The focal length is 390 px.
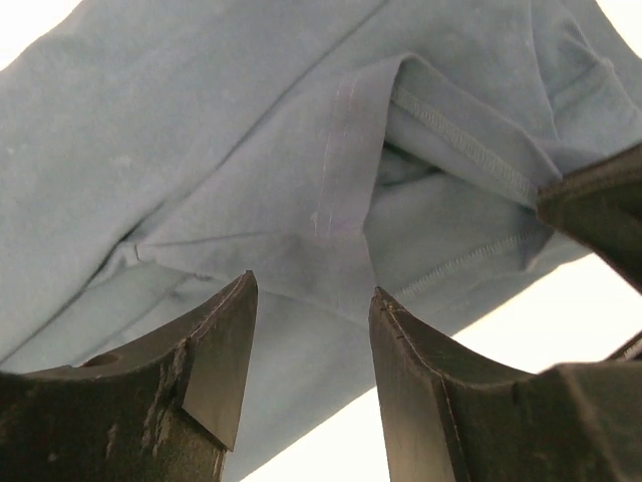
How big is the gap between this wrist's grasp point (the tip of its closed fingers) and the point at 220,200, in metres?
0.065

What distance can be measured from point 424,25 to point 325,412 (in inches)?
8.10

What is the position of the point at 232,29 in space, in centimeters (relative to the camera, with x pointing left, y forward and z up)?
(4.0, 16.9, 9.4)

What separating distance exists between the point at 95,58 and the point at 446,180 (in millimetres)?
168

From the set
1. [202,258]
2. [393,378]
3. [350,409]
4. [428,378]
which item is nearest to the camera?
[428,378]

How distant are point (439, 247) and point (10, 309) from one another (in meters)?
0.216

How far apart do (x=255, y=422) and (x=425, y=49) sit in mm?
212

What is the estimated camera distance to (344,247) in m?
0.196

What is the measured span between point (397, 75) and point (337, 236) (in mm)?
77

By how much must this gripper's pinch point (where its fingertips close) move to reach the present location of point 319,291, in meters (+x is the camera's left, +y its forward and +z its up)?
(-0.004, 0.054, -0.005)

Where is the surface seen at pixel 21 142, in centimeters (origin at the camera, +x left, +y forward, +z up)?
(13.3, 17.1, 4.6)

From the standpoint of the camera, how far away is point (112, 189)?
0.179m

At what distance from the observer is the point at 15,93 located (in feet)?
0.549

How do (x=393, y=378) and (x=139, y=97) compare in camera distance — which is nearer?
(x=393, y=378)

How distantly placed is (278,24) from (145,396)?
0.161 metres

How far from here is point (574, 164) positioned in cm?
16.4

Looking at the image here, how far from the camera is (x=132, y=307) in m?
0.199

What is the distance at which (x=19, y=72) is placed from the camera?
0.547 feet

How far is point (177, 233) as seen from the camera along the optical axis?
0.589 feet

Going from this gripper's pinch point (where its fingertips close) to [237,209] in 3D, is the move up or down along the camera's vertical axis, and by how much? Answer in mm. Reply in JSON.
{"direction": "up", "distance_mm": 36}

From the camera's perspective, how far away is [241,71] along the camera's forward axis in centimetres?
17.4

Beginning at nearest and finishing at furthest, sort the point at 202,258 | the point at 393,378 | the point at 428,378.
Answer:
the point at 428,378, the point at 393,378, the point at 202,258

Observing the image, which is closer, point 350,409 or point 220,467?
point 220,467

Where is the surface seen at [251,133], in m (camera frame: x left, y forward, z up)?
(0.033, 0.181, 0.052)

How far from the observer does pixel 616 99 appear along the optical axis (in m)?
0.199

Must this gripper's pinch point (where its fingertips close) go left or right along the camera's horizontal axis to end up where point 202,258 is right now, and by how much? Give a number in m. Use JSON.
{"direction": "left", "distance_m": 0.051}

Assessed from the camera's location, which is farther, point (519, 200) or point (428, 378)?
point (519, 200)
